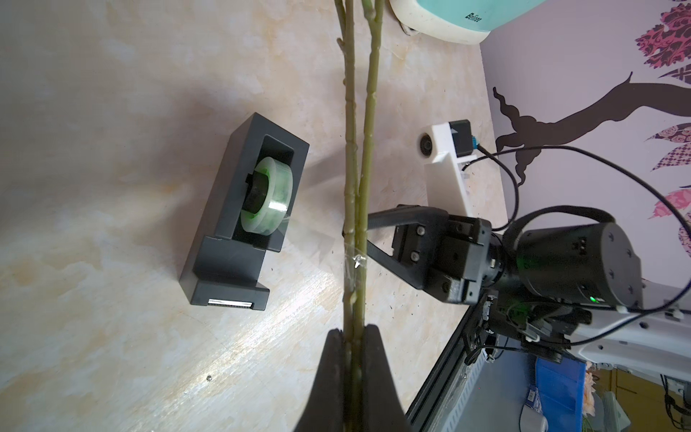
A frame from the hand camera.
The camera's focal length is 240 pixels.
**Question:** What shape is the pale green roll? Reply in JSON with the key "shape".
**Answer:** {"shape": "round"}

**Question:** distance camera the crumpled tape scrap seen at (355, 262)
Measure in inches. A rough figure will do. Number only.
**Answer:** 3

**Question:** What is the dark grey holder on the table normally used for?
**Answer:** Dispensing and cutting sticky tape

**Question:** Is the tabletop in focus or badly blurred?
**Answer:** In focus

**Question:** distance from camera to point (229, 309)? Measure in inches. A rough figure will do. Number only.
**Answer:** 8

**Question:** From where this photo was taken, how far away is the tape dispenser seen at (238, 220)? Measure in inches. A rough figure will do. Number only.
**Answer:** 6

